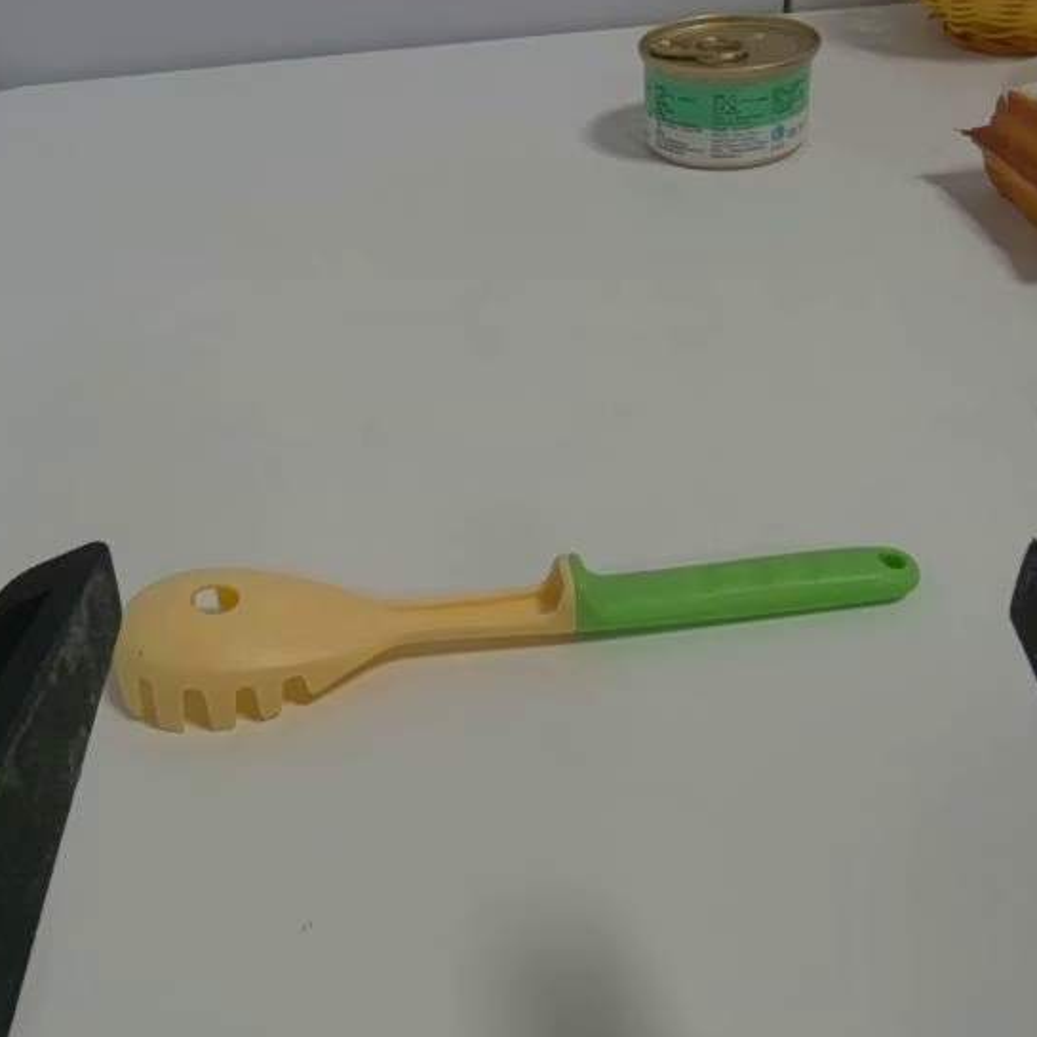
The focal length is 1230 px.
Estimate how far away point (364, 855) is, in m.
0.239
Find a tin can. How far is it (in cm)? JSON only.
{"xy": [722, 59], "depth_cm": 45.2}
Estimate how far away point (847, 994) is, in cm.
20.8
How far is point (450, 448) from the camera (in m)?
0.341
